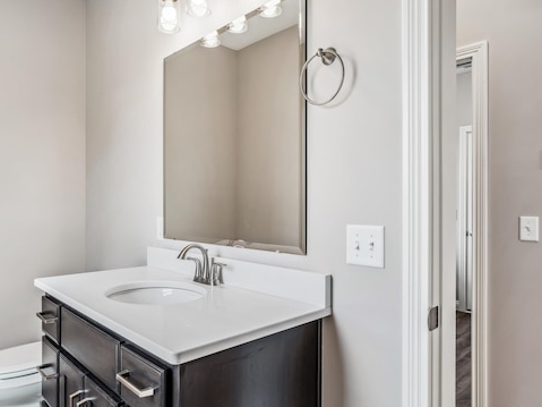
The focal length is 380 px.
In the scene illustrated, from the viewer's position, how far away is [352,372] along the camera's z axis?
1.12m

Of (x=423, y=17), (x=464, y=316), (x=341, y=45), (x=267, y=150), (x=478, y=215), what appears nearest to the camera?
(x=423, y=17)

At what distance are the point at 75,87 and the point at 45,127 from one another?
0.35m

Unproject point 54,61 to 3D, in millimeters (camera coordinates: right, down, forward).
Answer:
(-1432, -936, 2478)

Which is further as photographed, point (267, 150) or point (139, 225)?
point (139, 225)

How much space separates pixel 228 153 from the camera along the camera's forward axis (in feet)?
5.22

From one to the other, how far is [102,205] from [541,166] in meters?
2.42

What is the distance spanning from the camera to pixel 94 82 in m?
2.52

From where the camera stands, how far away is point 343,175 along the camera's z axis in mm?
1160

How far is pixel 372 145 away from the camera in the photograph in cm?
109

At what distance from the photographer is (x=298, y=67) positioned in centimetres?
129

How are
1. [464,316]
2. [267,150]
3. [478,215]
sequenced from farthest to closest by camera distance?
[464,316] → [478,215] → [267,150]

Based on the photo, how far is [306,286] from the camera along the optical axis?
3.93 ft

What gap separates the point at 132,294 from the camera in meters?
1.53

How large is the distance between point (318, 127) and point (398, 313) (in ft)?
1.95

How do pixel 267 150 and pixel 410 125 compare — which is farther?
pixel 267 150

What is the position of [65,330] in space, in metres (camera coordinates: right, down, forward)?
(-0.74, 0.45, 1.33)

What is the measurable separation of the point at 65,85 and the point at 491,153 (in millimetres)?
2610

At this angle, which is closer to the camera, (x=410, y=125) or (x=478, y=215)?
(x=410, y=125)

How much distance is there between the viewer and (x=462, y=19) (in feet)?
6.84

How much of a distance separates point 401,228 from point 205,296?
0.69m

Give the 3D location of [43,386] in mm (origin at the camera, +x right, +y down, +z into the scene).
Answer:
(-920, 737, 1502)

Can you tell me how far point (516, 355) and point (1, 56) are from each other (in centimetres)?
329
